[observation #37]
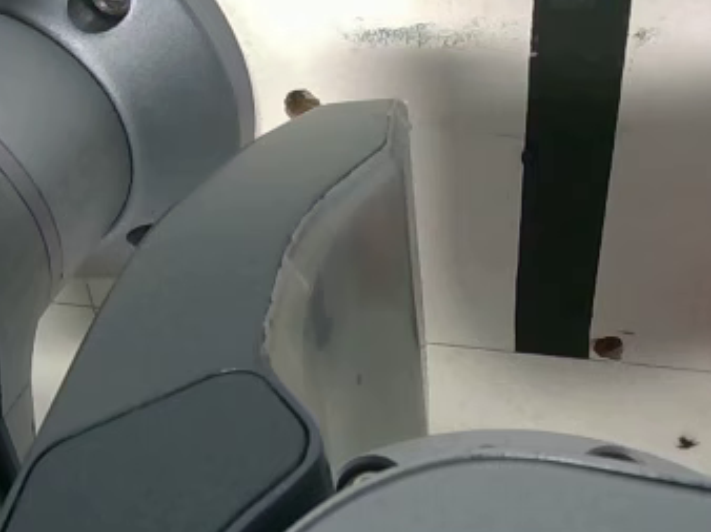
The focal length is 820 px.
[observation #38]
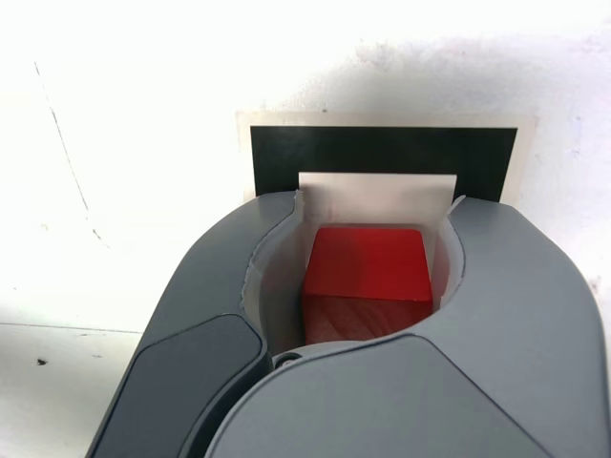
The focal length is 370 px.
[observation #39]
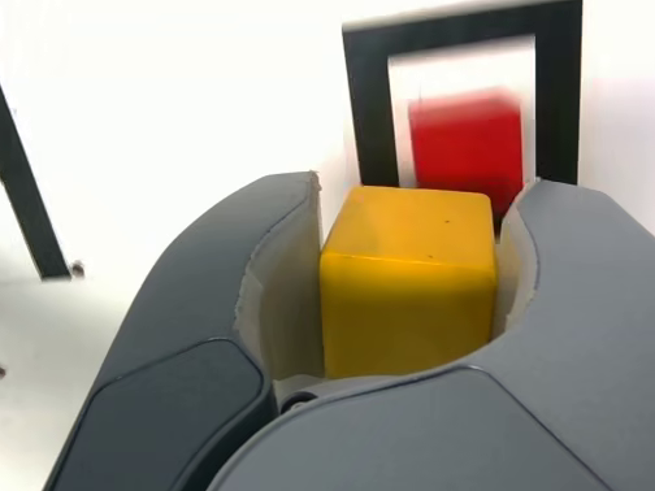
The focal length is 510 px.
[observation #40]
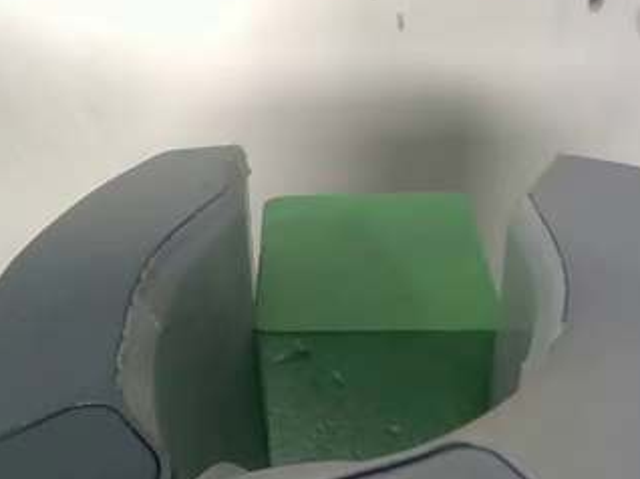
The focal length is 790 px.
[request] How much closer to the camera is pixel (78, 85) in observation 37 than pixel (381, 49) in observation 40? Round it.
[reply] 0.08 metres
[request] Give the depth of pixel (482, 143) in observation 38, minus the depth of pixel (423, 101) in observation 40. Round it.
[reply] -0.12 metres
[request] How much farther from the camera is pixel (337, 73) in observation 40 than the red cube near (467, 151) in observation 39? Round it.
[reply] 0.06 metres
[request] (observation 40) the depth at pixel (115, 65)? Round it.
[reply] roughly 0.26 metres
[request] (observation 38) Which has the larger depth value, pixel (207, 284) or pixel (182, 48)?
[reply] pixel (182, 48)
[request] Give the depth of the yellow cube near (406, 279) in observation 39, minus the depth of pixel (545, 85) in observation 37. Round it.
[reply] -0.06 metres
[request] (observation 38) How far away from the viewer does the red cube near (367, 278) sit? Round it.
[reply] roughly 0.12 metres
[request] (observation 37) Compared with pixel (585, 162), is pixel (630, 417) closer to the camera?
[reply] no
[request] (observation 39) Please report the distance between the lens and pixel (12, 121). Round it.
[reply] roughly 0.25 metres
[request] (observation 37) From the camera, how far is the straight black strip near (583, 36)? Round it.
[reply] roughly 0.17 metres
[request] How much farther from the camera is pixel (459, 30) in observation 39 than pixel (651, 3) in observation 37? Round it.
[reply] 0.05 metres
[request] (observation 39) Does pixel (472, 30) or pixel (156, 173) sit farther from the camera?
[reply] pixel (156, 173)
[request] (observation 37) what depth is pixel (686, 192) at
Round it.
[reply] roughly 0.19 metres
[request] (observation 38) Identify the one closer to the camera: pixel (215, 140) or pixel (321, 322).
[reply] pixel (321, 322)
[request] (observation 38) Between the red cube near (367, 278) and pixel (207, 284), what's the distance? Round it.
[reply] roughly 0.06 metres
